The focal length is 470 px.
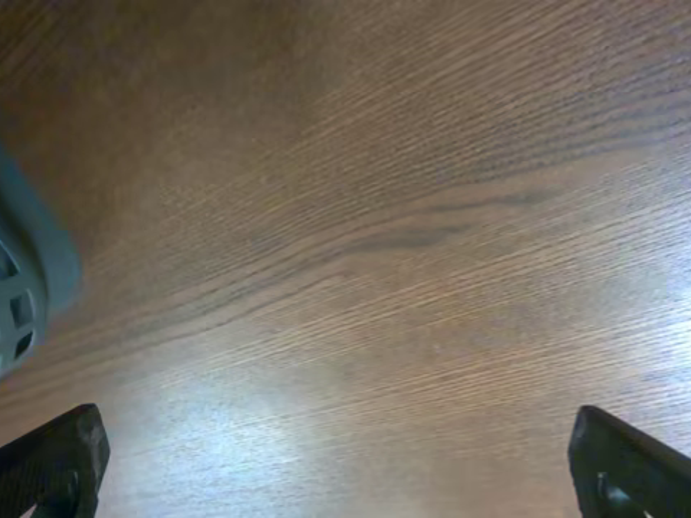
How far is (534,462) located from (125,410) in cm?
27.1

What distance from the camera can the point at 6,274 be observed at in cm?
23.7

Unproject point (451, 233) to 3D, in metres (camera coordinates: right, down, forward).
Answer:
(0.049, -0.012, 0.219)

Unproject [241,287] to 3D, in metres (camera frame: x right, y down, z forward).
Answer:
(-0.059, 0.016, 0.263)

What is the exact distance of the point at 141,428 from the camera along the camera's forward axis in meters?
0.334

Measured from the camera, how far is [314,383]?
274mm

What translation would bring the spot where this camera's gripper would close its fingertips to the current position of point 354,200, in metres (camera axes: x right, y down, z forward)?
(0.006, -0.063, 0.131)

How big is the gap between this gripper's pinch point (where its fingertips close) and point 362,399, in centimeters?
18.0

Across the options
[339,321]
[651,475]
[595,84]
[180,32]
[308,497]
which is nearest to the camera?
[651,475]

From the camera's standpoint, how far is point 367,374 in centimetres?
26.2

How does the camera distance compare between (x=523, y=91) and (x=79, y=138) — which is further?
(x=79, y=138)

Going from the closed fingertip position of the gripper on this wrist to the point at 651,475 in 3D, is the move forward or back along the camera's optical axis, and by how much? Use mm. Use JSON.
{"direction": "back", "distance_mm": 23}

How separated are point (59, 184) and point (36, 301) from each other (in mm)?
70

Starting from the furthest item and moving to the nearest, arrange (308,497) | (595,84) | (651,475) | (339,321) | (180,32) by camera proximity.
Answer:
1. (308,497)
2. (339,321)
3. (180,32)
4. (595,84)
5. (651,475)

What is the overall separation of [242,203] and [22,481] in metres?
0.184

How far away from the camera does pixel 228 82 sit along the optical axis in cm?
22.1

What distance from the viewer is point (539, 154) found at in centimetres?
19.6

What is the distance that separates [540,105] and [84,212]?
0.826 feet

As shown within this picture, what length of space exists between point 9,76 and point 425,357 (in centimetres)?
27.5

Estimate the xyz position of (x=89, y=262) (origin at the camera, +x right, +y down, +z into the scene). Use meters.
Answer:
(-0.160, 0.002, 0.289)

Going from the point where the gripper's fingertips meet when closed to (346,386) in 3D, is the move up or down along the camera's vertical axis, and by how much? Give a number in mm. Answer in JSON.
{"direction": "down", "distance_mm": 39}

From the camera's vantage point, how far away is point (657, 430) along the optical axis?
0.743 ft

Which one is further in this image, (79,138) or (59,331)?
(59,331)

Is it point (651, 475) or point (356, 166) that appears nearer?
point (651, 475)

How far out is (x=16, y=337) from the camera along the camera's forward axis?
9.45 inches

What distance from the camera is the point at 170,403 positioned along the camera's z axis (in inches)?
12.43

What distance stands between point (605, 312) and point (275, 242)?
16.2 centimetres
